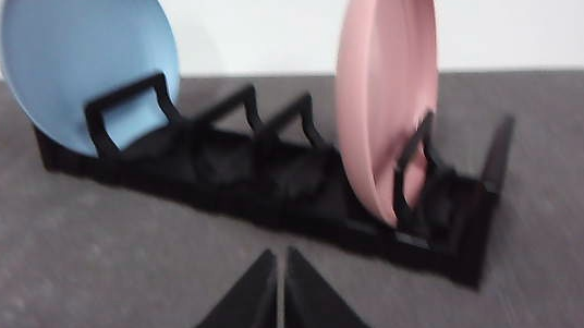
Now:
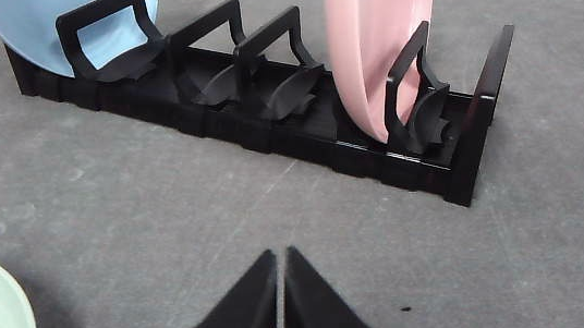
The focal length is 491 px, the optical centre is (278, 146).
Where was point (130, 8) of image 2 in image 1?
[151, 88]
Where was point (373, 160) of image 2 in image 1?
[381, 240]
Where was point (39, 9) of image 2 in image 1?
[67, 92]
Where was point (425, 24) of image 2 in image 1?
[428, 111]
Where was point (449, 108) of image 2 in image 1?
[456, 189]
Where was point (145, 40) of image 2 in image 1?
[164, 120]
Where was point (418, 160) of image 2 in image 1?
[426, 243]
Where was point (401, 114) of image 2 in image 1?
[409, 198]
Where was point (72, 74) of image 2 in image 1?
[95, 154]
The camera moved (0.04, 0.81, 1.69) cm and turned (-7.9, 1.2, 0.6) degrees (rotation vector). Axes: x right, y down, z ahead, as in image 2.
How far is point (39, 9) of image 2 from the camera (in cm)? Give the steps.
In image 1: (67, 92)
Lens distortion: small
With the camera's turn undone = (67, 92) rotated by (7.9, -1.2, -0.6) degrees = (48, 23)
Parallax in y = 23 - 9 = 14 px
Pixels from centre = 23 - 146 = -123 px
Depth = (focal length * move down - pixels from centre * move ahead) / parallax = (491 * 0.81 - (-123) * 1.69) / 14 = (397.71 - (-207.87)) / 14 = 605.58 / 14 = 43.3 cm
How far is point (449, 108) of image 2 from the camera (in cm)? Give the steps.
In image 1: (456, 189)
Lens distortion: small
With the camera's turn undone = (456, 189) rotated by (7.9, -1.2, -0.6) degrees = (444, 119)
Parallax in y = 119 - 108 = 11 px
Pixels from centre = 119 - 146 = -27 px
Depth = (focal length * move down - pixels from centre * move ahead) / parallax = (491 * 0.81 - (-27) * 1.69) / 11 = (397.71 - (-45.63)) / 11 = 443.34 / 11 = 40.3 cm
